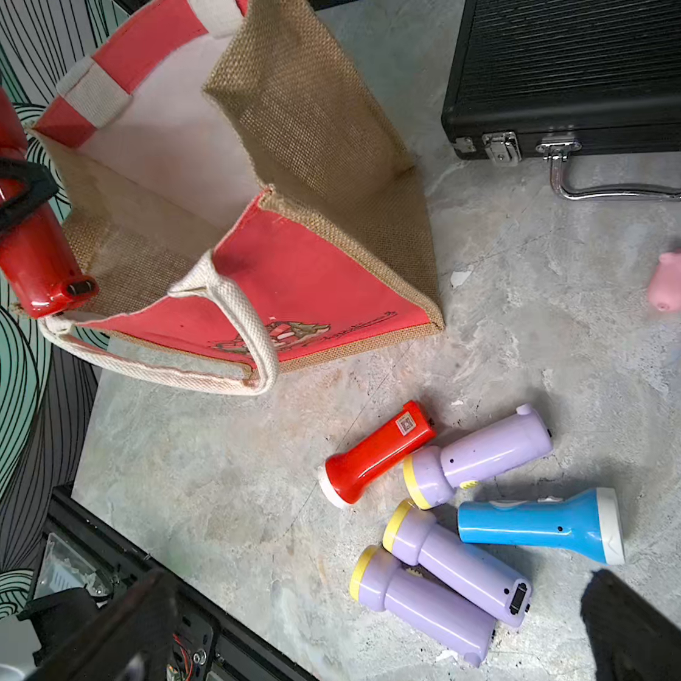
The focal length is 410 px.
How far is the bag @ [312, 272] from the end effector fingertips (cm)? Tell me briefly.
Approximately 21.0 centimetres.
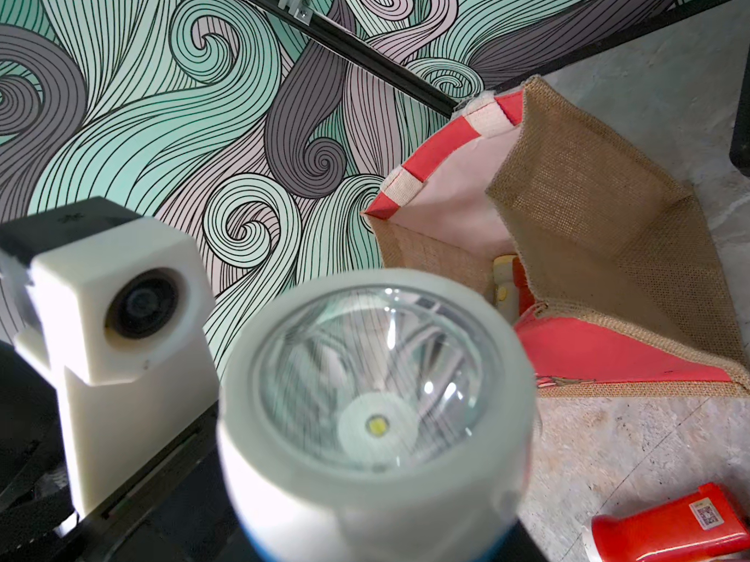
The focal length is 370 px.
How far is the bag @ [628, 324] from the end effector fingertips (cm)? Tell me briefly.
Approximately 20.8 centimetres.
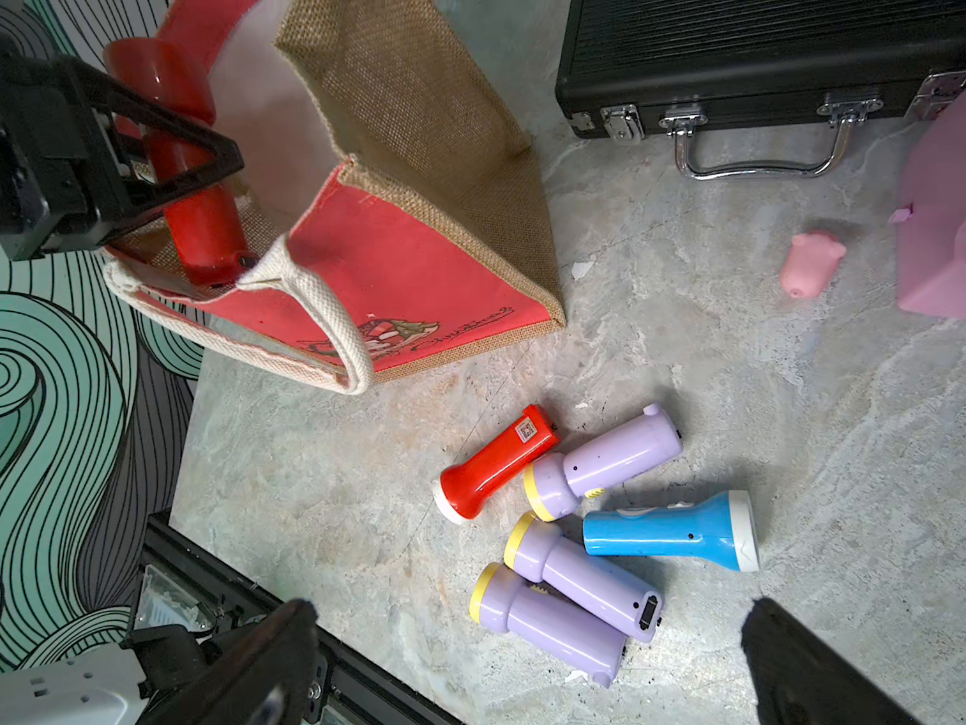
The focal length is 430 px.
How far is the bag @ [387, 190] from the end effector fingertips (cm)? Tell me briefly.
Approximately 18.1 centimetres.
